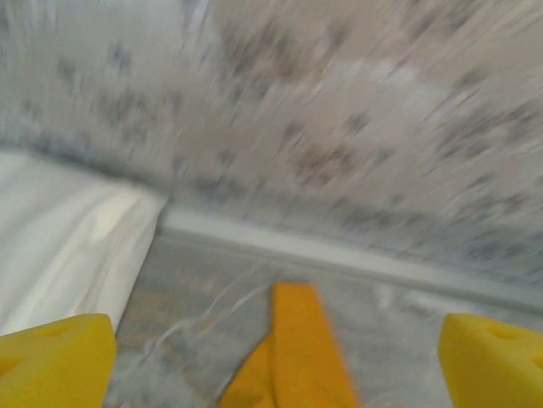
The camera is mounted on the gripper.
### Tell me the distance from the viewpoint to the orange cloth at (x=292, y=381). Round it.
27 cm.

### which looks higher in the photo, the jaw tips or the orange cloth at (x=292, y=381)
The jaw tips.

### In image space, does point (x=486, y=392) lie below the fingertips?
Yes.

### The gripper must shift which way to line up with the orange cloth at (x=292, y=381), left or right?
Right.

